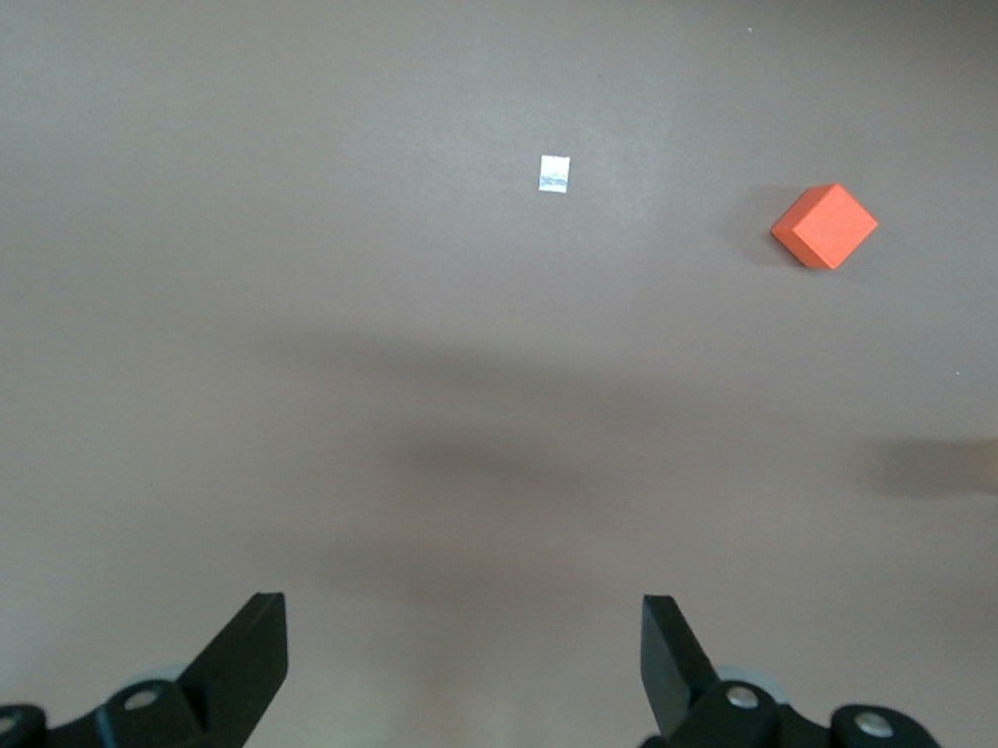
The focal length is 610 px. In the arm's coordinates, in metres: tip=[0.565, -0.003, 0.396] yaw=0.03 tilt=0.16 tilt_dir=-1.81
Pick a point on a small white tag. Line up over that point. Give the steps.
Small white tag: pixel (552, 164)
Going straight down, the gripper lands at: (511, 341)
Offset right in the image: about 0.040 m
Offset up in the image: about 0.155 m
Image right, in the arm's axes = (cos(yaw), sin(yaw)) = (cos(0.03), sin(0.03)) = (1.000, 0.030)
Image up, in the arm's axes = (-sin(yaw), cos(yaw)) = (-0.030, 1.000)
Move = offset right * image right + offset up * image up = 0.040 * (1.000, 0.030) + 0.155 * (-0.030, 1.000) = (0.035, 0.156) m
Goal = tip + move = (0.565, -0.003) + (0.035, 0.156) = (0.600, 0.153) m
Length of the move = sqrt(0.035^2 + 0.156^2) = 0.160 m
Lined up before moving (within 0.02 m)? 0.160 >= 0.02, so no
